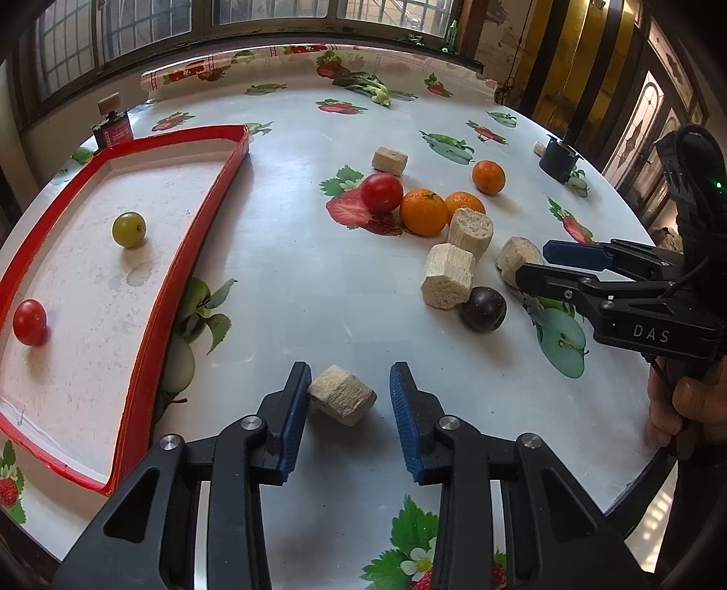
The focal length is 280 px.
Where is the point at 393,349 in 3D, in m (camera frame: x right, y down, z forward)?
(0.023, 0.027, 0.142)

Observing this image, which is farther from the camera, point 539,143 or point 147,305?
point 539,143

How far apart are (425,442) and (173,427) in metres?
0.111

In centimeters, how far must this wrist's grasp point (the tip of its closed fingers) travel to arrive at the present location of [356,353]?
1.1

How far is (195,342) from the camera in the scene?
129 mm

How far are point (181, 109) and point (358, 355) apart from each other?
51.9cm

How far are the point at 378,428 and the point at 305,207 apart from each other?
0.157 m

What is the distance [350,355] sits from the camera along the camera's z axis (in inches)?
5.40

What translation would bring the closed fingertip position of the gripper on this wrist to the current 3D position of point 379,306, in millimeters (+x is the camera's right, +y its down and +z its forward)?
(17, -30, 26)

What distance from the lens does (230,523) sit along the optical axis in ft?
0.134

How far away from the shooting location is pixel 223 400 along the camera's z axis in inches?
4.55

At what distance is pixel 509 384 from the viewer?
0.136m

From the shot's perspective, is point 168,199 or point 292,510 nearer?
point 292,510

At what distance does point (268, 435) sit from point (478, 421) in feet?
0.343

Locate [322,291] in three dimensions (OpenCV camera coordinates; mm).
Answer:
(-15, -4, 157)

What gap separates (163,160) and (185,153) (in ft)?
0.093

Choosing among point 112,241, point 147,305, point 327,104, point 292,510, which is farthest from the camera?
point 327,104

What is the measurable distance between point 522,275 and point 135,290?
24.3 cm

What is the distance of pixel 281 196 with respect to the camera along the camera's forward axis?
20.3cm

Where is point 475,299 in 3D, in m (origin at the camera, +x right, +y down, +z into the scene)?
(0.068, 0.001, 0.140)

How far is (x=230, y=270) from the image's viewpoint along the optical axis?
0.158m

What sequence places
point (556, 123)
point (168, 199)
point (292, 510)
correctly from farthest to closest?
point (556, 123), point (168, 199), point (292, 510)

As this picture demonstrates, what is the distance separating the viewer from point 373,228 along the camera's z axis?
0.633ft

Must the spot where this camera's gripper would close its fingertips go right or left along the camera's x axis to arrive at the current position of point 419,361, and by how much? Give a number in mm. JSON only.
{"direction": "right", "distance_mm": 36}

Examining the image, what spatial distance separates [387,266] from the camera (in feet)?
0.570

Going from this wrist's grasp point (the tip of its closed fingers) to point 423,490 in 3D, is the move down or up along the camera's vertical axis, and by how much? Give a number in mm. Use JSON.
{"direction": "down", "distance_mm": 52}

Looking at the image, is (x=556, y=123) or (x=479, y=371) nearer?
(x=479, y=371)
